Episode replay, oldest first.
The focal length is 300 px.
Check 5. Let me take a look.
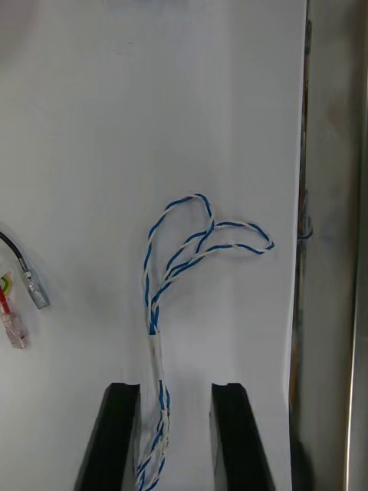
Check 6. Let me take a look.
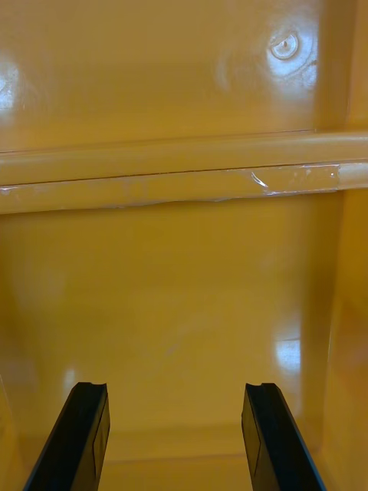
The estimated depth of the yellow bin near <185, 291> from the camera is 253 mm.
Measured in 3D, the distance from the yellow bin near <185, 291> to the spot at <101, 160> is 132 mm.
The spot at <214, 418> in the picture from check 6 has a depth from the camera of 291 mm.
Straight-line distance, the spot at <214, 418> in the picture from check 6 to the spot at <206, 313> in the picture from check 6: 114 mm.
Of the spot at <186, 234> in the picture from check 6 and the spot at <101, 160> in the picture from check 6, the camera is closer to the spot at <101, 160> in the picture from check 6.
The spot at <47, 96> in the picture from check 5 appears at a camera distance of 114 mm.
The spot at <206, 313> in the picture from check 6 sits 259 mm from the camera.
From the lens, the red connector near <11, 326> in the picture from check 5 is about 127 mm away.
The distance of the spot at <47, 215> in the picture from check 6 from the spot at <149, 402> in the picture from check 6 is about 193 mm.
